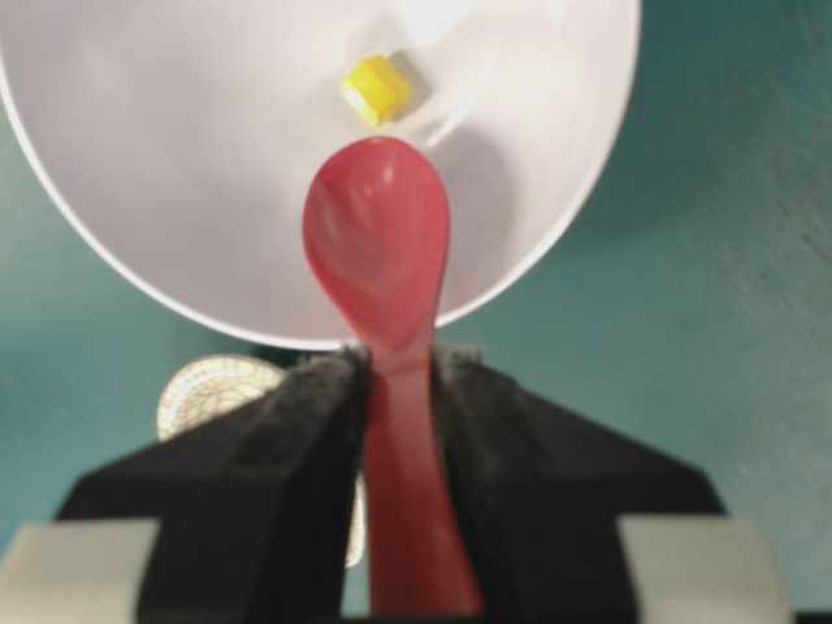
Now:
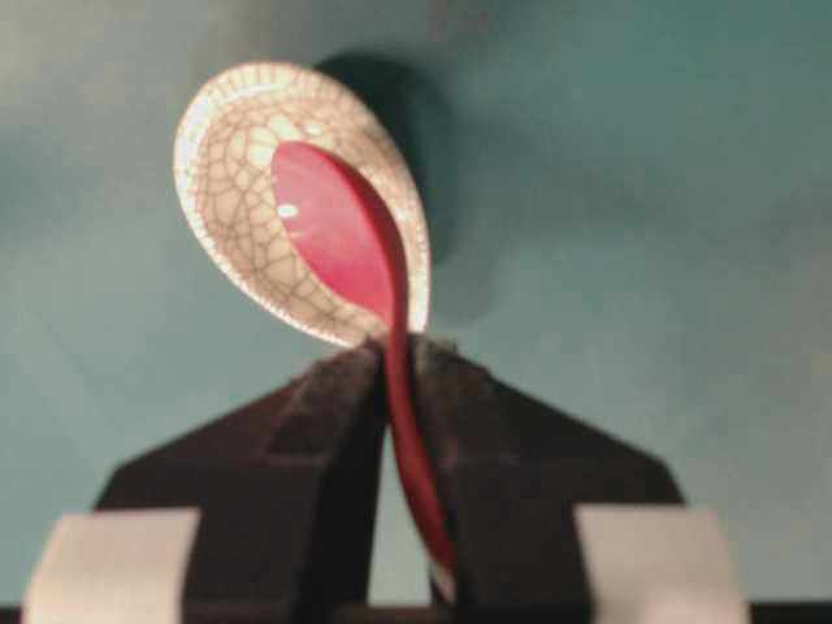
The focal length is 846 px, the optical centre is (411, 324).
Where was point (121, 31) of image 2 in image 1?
[110, 289]
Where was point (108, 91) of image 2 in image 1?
[101, 331]
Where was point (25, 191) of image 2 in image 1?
[37, 398]
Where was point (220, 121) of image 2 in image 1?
[194, 392]
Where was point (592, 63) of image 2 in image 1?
[497, 337]
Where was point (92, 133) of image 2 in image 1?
[90, 360]
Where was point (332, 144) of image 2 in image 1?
hidden
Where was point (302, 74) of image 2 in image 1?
[257, 369]
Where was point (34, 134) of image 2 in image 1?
[41, 358]
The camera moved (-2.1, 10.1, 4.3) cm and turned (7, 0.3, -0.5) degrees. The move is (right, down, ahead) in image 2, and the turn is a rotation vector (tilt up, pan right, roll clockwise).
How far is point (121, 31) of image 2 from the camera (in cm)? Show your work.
In image 1: (110, 289)
Lens distortion: small
Without the rotation = (110, 289) rotated by (-7, -0.3, 0.5) degrees = (104, 390)
Parallax in y = 390 - 31 = 359 px
Pixels from centre = 390 - 324 = 66 px
Depth = (focal length · move down - pixels from centre · move ahead) / parallax = (846 · 10.1 - 66 · 4.3) / 359 = (8544.6 - 283.8) / 359 = 8260.8 / 359 = 23.0 cm
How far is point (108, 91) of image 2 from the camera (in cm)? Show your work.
In image 1: (101, 331)
Lens distortion: small
Without the rotation = (101, 331) rotated by (-7, -0.3, 0.5) degrees = (93, 432)
Parallax in y = 432 - 91 = 341 px
Pixels from centre = 432 - 324 = 108 px
Depth = (focal length · move down - pixels from centre · move ahead) / parallax = (846 · 10.1 - 108 · 4.3) / 341 = (8544.6 - 464.4) / 341 = 8080.2 / 341 = 23.7 cm
